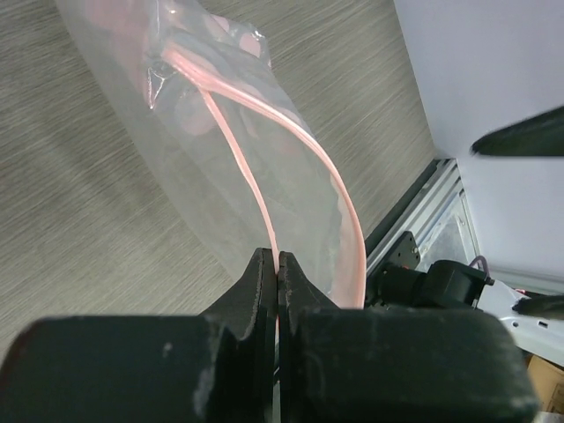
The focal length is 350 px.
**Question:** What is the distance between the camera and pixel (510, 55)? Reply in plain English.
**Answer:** 512 millimetres from the camera.

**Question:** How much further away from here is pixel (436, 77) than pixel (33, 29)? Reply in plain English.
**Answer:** About 346 millimetres.

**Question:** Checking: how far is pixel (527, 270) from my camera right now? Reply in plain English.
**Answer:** 721 millimetres or so.

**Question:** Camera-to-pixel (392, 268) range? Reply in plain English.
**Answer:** 534 millimetres or so.

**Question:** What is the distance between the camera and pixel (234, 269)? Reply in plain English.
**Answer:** Depth: 378 millimetres.

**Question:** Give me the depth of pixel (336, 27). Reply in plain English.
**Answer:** Maybe 449 millimetres.

